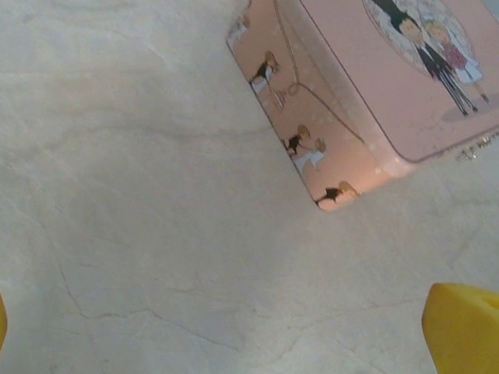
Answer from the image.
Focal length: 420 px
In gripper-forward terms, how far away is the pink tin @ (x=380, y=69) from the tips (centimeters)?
20.8 cm

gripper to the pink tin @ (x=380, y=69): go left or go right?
Right

